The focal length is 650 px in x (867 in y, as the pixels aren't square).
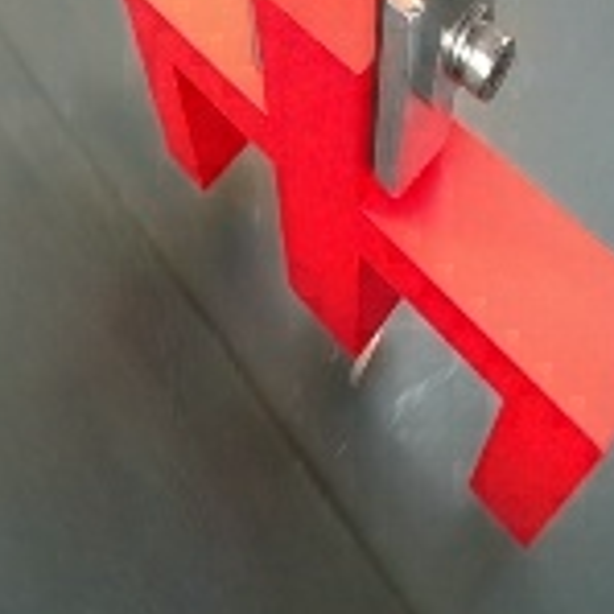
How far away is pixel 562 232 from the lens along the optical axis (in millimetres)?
139

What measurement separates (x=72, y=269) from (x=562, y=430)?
0.154 meters

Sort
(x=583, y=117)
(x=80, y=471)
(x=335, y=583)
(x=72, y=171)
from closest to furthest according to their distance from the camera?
(x=80, y=471), (x=335, y=583), (x=72, y=171), (x=583, y=117)

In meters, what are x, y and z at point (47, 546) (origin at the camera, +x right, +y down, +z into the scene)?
(-0.058, 0.040, 0.147)

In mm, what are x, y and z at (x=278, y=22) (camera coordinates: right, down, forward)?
(-6, -44, 128)

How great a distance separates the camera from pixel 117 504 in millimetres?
164

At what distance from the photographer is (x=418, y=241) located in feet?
0.458

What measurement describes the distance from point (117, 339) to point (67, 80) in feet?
0.426

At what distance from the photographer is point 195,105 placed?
0.201 meters

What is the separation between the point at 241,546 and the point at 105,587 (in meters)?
0.040

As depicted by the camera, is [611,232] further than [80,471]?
Yes

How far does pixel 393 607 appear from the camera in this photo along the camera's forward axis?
0.191m

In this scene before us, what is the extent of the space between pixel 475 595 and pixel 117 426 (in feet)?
0.388

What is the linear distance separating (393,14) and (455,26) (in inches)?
0.52

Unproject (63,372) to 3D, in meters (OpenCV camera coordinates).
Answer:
(-0.068, 0.014, 0.181)

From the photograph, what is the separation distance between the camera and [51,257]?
0.685 ft

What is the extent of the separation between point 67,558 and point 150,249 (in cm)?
10.9

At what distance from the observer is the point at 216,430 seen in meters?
0.200

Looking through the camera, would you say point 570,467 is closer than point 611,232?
Yes

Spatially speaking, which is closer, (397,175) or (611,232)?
(397,175)

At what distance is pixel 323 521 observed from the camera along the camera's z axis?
20.1cm

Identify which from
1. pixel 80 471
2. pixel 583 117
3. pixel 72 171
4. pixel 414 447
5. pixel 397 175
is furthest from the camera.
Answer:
pixel 583 117

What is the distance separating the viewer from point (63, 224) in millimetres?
223
